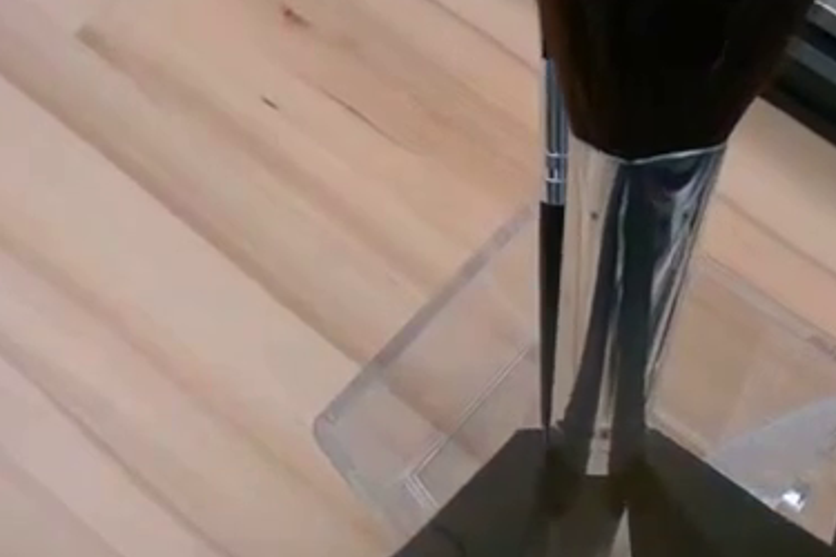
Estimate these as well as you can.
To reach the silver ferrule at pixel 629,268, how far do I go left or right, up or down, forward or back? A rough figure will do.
0 cm to the right; 4 cm up; 2 cm back.

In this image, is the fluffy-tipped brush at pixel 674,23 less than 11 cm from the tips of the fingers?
Yes.

